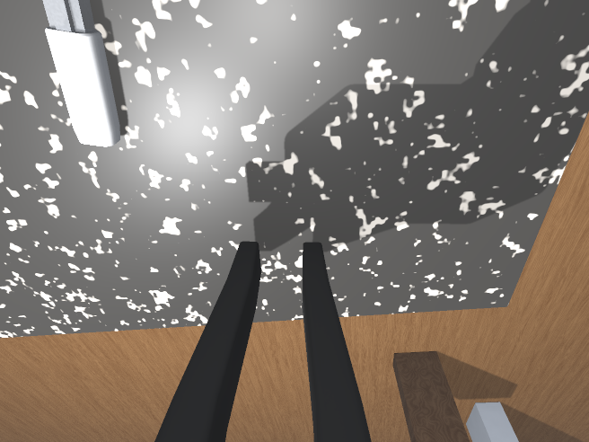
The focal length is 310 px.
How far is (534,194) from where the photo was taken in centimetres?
15.1

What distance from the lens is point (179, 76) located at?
124 millimetres

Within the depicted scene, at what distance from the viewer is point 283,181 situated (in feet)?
0.494

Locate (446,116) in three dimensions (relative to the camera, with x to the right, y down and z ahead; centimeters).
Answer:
(6.3, -4.3, 13.0)

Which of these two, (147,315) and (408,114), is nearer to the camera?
(408,114)

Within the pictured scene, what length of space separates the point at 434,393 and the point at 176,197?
5.871 ft

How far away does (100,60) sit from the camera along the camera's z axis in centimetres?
11.4

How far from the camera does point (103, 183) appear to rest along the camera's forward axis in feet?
0.503

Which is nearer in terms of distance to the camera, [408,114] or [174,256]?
[408,114]

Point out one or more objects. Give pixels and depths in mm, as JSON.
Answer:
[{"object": "plug", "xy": [80, 61], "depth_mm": 110}]

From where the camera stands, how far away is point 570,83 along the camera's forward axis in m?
0.122

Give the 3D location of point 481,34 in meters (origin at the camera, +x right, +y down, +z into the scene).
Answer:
(0.067, -0.067, 0.113)

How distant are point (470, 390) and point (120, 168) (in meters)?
2.415

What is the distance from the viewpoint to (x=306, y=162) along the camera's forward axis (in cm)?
14.4

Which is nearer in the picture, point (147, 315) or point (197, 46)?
point (197, 46)

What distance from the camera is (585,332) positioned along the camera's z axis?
62.60 inches

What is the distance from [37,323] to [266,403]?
87.93 inches

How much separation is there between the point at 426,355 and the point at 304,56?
190.5cm
